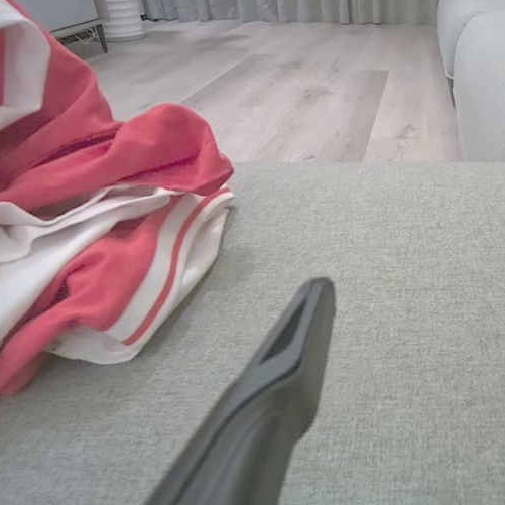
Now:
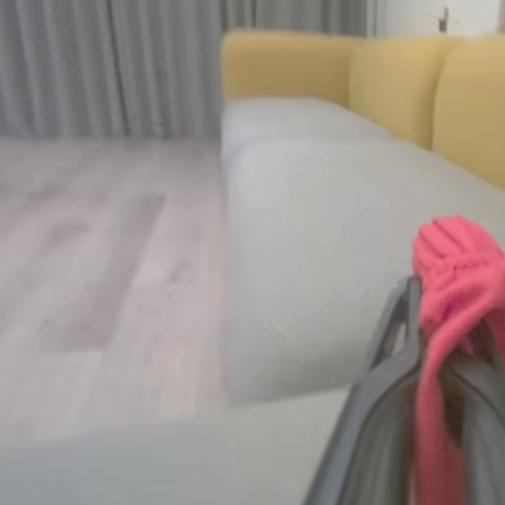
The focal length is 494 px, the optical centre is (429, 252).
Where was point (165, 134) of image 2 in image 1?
[382, 22]
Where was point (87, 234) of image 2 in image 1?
[330, 97]
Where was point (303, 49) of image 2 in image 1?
out of view
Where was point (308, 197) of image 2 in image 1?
out of view
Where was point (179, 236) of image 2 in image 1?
[403, 104]
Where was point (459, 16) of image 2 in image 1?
out of view
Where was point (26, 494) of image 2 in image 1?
[416, 166]
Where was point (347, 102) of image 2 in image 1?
out of view
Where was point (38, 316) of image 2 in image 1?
[303, 152]
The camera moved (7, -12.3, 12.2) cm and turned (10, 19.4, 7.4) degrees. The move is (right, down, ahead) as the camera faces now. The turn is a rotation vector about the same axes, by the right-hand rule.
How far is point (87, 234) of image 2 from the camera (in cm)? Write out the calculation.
Match in image 1: (330, 97)
Lens distortion: too large to triangulate
Depth ≈ 156.6 cm
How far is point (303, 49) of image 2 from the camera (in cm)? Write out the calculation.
Match in image 1: out of view, so can't triangulate
Depth ≈ 247.5 cm
